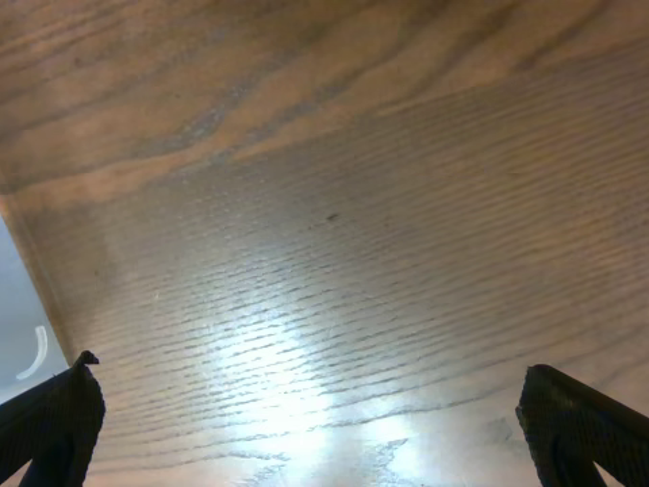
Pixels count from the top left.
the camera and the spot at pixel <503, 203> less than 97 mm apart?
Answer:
No
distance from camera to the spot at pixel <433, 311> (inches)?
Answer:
9.3 in
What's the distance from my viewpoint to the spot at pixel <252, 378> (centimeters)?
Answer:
25.2 cm
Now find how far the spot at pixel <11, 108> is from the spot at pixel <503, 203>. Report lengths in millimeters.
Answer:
254 mm
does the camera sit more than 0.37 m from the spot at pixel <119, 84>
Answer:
No
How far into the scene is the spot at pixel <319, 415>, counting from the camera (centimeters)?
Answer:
25.7 cm
